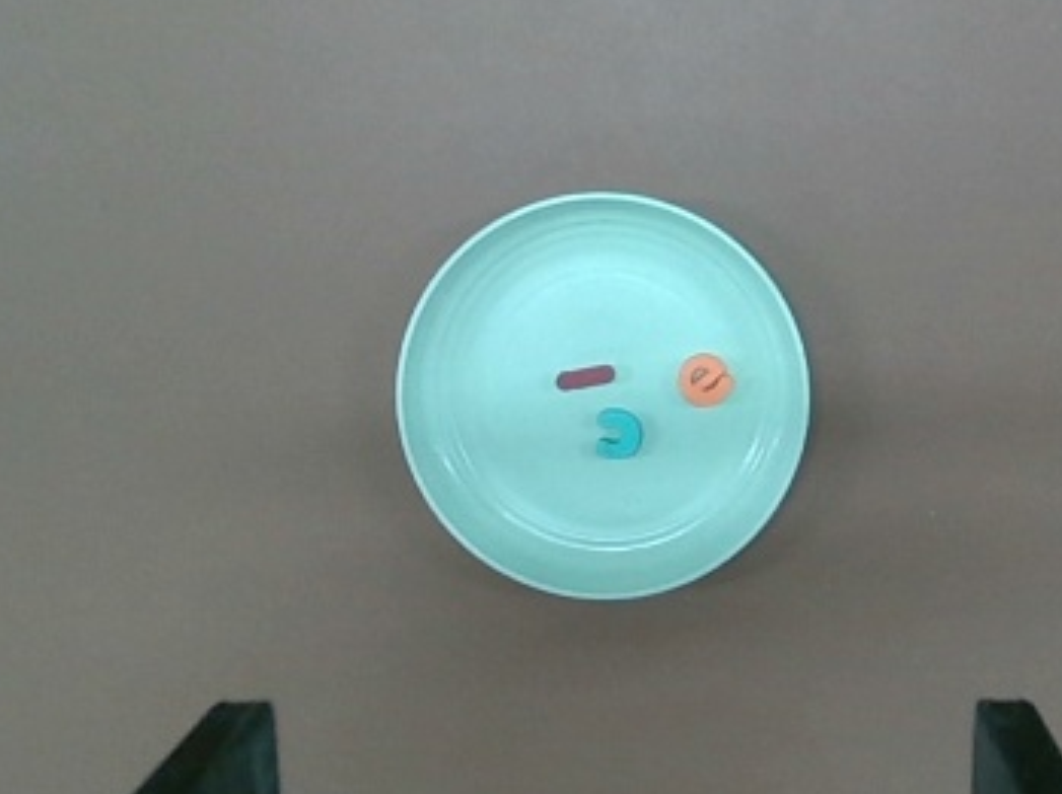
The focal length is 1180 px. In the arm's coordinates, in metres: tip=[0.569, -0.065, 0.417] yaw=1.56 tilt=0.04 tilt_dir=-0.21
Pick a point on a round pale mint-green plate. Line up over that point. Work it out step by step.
Round pale mint-green plate: pixel (628, 284)
Spot straight below the gripper: (689, 302)
Gap right in the image: about -0.029 m
Gap up in the image: about 0.010 m
Image right, in the arm's axes = (cos(yaw), sin(yaw)) = (cos(1.56), sin(1.56)) = (0.011, 1.000)
Image up, in the arm's axes = (-sin(yaw), cos(yaw)) = (-1.000, 0.011)
Move = gap right * image right + gap up * image up = -0.029 * (0.011, 1.000) + 0.010 * (-1.000, 0.011) = (-0.010, -0.029) m
New position = tip + move = (0.569, -0.065) + (-0.010, -0.029) = (0.559, -0.094) m
Distance to move = sqrt((-0.010)^2 + (-0.029)^2) = 0.031 m
Lined up before the move (within 0.02 m)? 0.031 >= 0.02, so no
